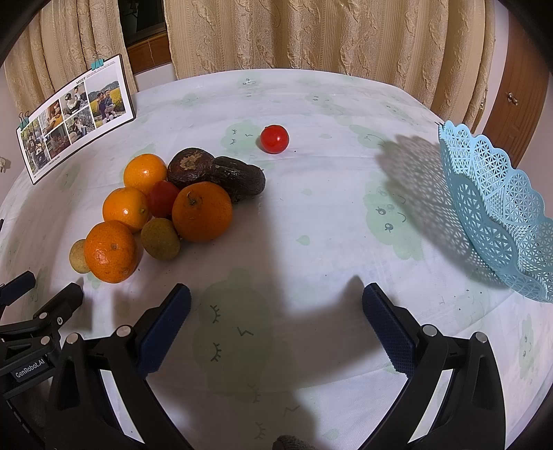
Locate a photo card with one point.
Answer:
(74, 116)

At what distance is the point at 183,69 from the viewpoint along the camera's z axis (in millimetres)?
453

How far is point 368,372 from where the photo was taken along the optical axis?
8.4 cm

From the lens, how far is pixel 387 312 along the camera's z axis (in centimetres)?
7.8

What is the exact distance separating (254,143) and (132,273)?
0.527ft

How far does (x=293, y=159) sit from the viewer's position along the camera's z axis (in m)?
0.183

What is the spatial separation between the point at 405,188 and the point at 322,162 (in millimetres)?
80

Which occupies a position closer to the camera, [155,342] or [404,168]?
[155,342]

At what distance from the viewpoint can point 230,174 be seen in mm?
128

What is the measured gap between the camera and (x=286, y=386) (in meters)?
0.083

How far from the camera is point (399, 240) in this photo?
0.429 ft

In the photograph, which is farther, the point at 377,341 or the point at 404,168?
the point at 404,168

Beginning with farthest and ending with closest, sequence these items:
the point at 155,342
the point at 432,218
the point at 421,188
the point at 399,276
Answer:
the point at 421,188 → the point at 432,218 → the point at 399,276 → the point at 155,342

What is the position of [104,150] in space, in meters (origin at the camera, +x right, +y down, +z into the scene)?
(-0.256, -0.116, 0.230)

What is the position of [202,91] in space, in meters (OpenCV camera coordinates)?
(-0.132, -0.251, 0.321)

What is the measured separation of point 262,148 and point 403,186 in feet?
0.447

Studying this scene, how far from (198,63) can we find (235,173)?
0.613 meters

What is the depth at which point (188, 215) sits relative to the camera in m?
0.114

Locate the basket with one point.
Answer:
(498,215)
